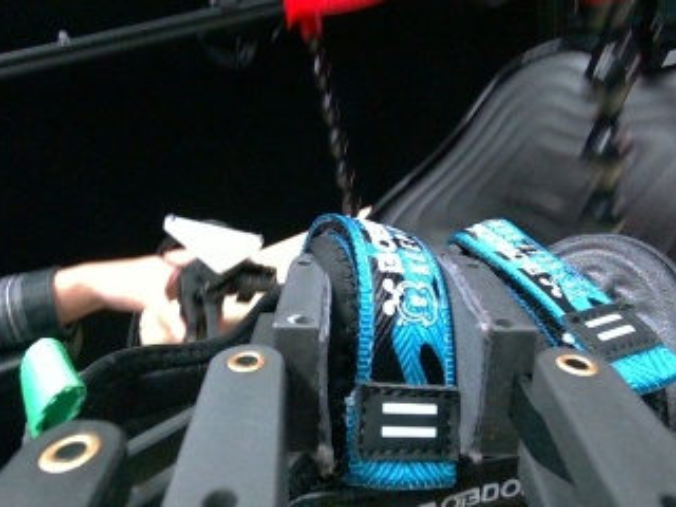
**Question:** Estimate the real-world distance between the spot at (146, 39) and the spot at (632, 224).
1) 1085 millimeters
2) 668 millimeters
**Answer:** 1) 1085 millimeters

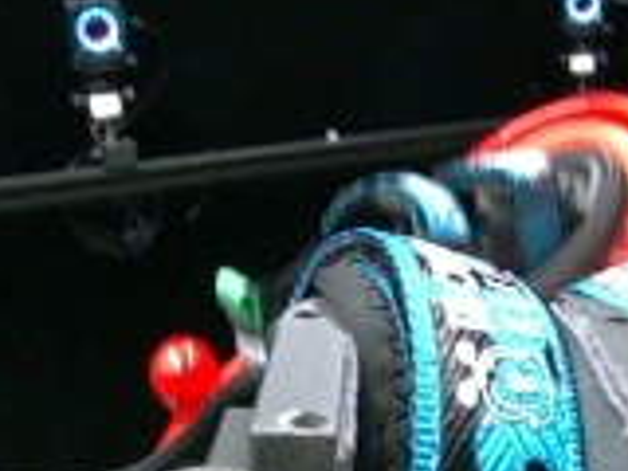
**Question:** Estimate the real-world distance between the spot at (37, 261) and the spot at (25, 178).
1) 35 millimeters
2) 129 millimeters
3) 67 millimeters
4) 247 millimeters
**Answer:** 2) 129 millimeters

